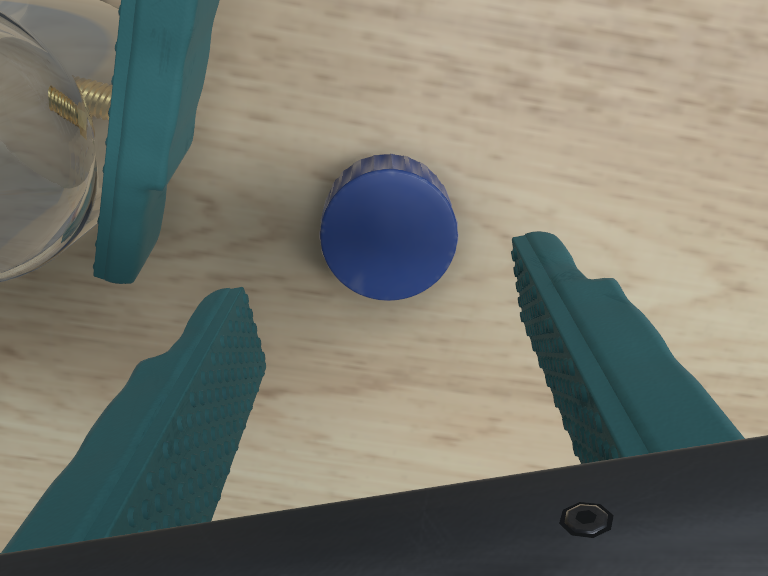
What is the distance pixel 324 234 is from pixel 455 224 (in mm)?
45

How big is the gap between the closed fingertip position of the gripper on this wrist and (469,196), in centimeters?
9.4

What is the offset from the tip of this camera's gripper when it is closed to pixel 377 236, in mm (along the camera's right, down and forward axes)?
(-2, -22, 58)

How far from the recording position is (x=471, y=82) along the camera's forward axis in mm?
251

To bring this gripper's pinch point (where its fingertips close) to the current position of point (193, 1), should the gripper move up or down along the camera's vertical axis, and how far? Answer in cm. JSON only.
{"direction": "up", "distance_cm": 6.3}

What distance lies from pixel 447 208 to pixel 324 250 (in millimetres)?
44

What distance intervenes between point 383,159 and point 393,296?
1.91 inches

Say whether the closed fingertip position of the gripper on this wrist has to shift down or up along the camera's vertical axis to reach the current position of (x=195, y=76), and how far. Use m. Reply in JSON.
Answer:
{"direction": "up", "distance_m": 0.054}

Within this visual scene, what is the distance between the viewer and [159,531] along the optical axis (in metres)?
0.077

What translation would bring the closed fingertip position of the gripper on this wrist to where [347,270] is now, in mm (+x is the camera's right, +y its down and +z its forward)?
(-13, -10, 63)

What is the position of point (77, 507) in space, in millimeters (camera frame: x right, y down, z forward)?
(-44, 31, 103)

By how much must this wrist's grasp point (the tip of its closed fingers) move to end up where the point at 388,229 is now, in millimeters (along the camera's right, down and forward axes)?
(1, -24, 57)

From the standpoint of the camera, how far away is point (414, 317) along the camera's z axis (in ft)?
0.931

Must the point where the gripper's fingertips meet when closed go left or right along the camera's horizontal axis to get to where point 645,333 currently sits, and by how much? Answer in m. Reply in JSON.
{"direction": "right", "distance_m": 0.043}

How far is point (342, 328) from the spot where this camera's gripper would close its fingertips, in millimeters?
102

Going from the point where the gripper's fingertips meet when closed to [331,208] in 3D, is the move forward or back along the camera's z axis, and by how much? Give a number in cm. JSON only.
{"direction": "forward", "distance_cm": 5.4}

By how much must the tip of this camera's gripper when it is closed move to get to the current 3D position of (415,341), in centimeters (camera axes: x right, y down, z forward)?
(1.3, 1.7, 10.2)

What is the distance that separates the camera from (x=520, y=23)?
0.244 m

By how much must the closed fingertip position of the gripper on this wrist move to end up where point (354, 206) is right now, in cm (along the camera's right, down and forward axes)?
(-1.0, -3.1, 5.4)

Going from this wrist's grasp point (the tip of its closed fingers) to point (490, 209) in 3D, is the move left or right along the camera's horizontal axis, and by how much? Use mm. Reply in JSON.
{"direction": "right", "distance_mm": 40}
